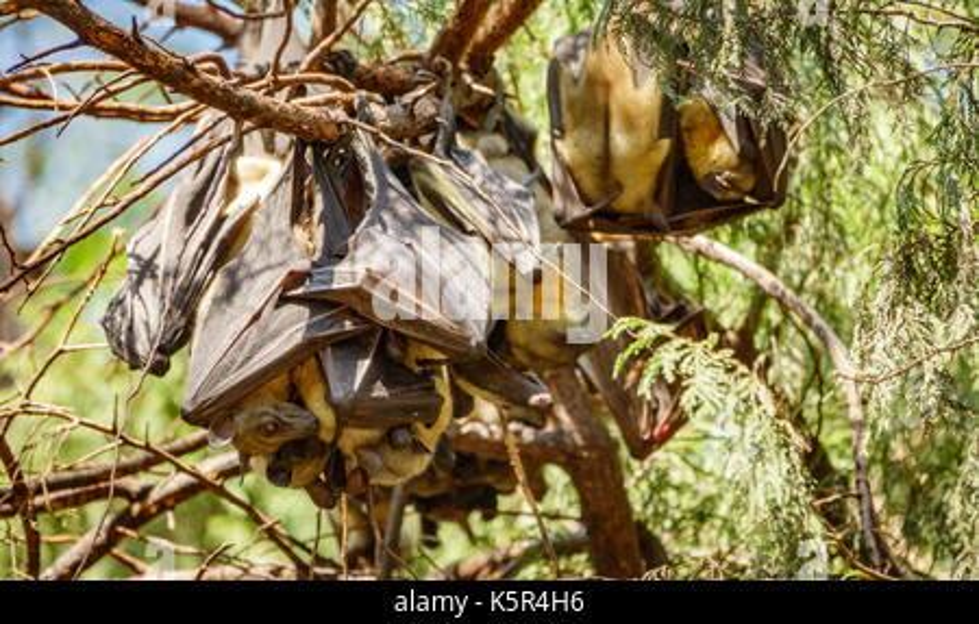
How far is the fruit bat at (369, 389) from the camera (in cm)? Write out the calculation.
Edge pixels: (294, 386), (453, 386)
Real size ≈ 30.8 cm
Apparent size = 453 − 294 = 159 px
Focal length ≈ 1190 px
Depth = focal length × real size / apparent size = 1190 × 30.8 / 159 = 230.5 cm
